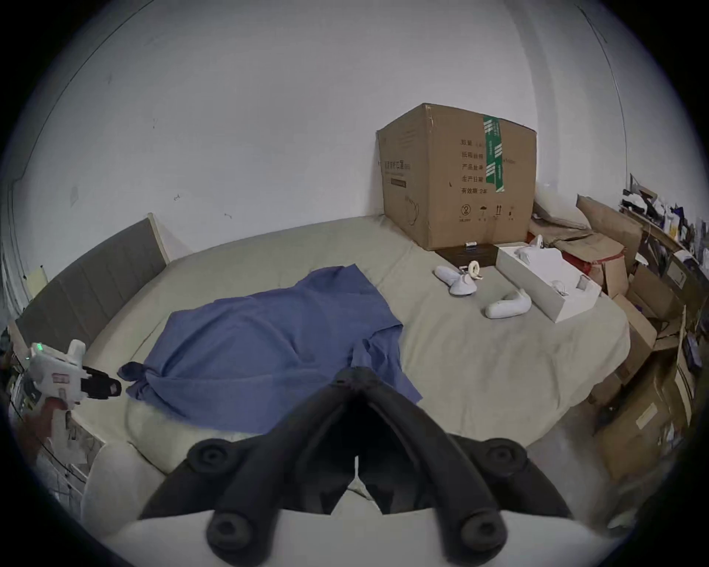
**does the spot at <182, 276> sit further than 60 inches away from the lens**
no

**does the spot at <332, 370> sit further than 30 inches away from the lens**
no

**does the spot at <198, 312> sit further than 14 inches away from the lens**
yes

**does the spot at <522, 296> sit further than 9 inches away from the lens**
yes

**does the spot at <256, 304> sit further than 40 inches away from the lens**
no

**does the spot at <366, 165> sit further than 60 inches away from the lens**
no

